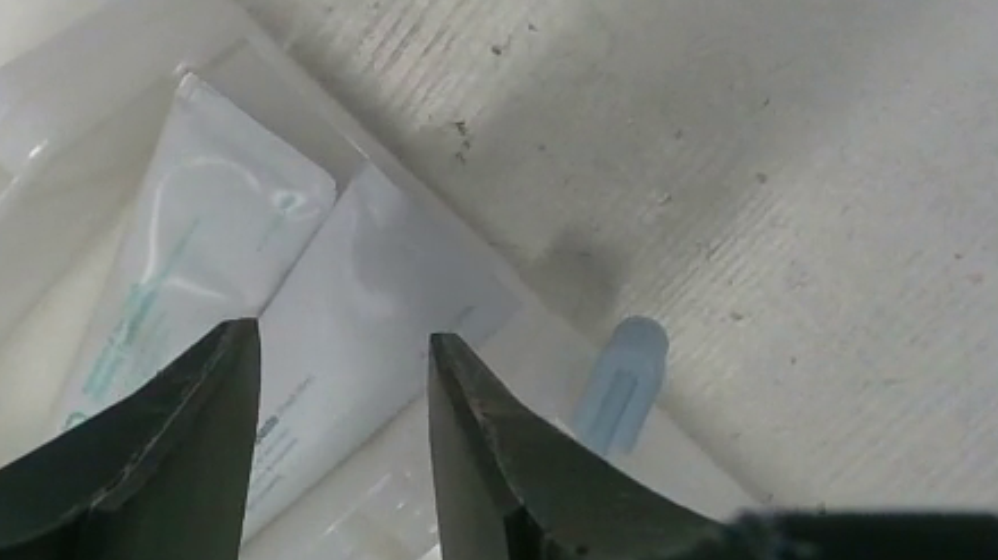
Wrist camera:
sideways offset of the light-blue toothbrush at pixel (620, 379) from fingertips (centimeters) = right 6
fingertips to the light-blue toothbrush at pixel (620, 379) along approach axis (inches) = 1
